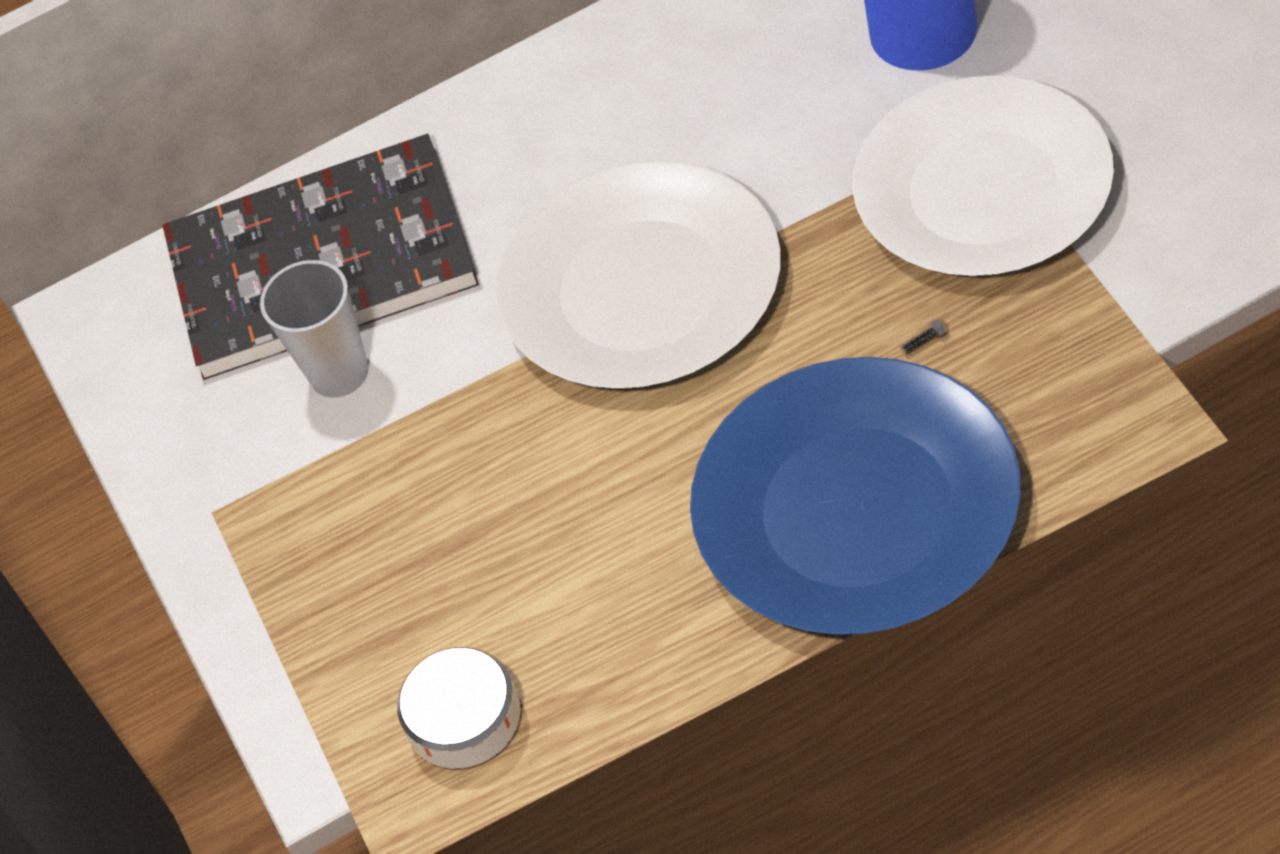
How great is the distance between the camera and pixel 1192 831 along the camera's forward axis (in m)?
2.647

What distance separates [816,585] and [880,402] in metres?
0.163

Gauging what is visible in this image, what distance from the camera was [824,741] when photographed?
9.118 ft

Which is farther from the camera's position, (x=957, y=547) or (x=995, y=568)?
(x=995, y=568)

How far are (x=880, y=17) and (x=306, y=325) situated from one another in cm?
53.2

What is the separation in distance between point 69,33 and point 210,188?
0.245 metres

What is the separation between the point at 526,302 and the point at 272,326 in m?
0.209

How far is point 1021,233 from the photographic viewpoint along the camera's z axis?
6.785ft

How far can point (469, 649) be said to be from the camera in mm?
1901

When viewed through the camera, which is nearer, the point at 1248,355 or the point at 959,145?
the point at 959,145

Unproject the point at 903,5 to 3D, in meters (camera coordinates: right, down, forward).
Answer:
(0.213, -0.341, 2.131)

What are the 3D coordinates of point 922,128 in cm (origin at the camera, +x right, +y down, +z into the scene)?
(22.9, -24.2, 213.9)

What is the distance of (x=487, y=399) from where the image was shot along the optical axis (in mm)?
2073

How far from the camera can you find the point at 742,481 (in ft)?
6.474

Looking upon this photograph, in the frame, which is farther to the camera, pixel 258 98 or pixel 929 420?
pixel 258 98

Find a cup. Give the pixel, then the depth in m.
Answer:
[317, 325], 2.015 m

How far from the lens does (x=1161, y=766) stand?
269.4 cm

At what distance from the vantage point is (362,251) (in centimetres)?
216.0
